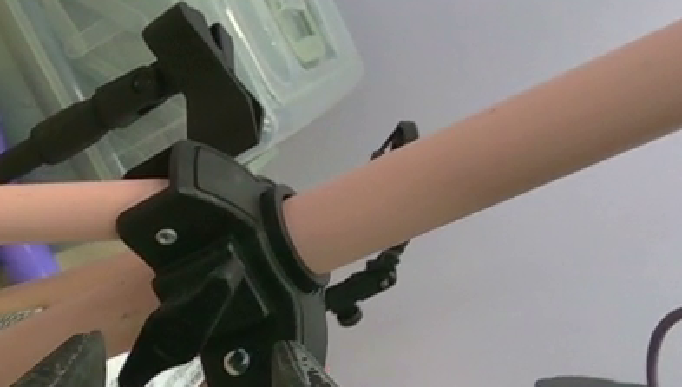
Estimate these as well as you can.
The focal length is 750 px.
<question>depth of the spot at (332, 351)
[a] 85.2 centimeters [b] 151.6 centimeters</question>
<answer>[a] 85.2 centimeters</answer>
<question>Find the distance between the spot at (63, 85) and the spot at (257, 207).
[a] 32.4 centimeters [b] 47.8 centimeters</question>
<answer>[a] 32.4 centimeters</answer>
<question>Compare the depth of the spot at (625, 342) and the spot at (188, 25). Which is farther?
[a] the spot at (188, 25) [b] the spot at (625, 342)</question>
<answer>[b] the spot at (625, 342)</answer>
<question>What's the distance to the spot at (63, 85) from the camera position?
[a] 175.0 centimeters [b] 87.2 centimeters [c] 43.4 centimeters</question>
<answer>[c] 43.4 centimeters</answer>
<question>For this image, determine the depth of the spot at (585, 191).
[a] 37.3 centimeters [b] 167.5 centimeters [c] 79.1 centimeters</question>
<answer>[c] 79.1 centimeters</answer>
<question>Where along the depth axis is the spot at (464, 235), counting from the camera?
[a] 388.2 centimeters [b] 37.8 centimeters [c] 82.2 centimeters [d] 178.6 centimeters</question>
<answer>[c] 82.2 centimeters</answer>
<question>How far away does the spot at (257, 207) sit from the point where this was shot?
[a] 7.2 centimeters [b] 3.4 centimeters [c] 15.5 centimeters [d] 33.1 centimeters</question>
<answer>[c] 15.5 centimeters</answer>
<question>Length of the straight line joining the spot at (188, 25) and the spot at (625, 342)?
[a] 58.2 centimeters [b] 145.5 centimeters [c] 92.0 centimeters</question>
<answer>[a] 58.2 centimeters</answer>
